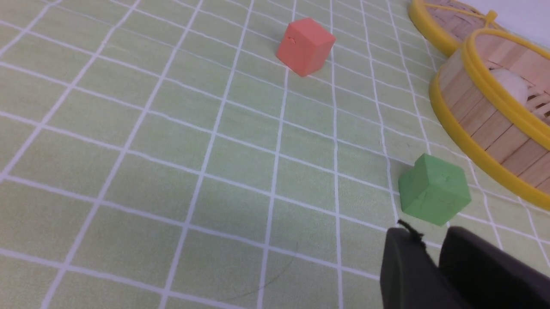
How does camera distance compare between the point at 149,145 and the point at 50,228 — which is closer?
the point at 50,228

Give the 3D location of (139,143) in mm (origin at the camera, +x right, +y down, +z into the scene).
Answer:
(-86, -10, 244)

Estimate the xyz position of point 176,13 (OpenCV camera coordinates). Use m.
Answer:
(-0.092, -0.134, 0.358)

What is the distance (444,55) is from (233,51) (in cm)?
33.6

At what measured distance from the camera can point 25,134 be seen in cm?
21.8

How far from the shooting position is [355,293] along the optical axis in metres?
0.231

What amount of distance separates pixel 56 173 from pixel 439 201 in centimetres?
24.9

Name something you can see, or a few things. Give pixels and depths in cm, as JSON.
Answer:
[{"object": "basket", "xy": [472, 120], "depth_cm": 37.8}]

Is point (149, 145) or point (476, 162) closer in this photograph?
point (149, 145)

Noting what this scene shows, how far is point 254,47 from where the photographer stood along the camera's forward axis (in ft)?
1.217

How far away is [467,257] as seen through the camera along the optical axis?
9.8 centimetres

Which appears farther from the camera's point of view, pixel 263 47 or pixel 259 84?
pixel 263 47

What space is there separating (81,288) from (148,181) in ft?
0.228

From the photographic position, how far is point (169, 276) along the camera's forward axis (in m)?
0.195

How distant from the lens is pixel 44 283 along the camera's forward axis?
6.78 inches

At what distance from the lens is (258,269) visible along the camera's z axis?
0.711ft

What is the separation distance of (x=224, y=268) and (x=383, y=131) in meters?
0.213

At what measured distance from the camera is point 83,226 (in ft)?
0.643
